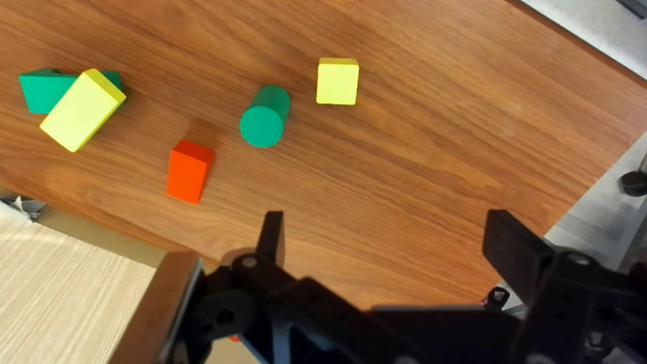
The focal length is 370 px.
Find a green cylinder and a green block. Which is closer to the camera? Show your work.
Green cylinder: pixel (264, 118), depth ~ 24.3 cm
Green block: pixel (46, 84), depth ~ 27.1 cm
Compare the depths: 24.3 < 27.1
Closer to the camera: green cylinder
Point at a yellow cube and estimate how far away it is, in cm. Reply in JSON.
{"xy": [93, 97], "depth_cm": 26.1}
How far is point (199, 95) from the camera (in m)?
0.303
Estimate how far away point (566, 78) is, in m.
0.288
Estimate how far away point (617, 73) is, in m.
0.286
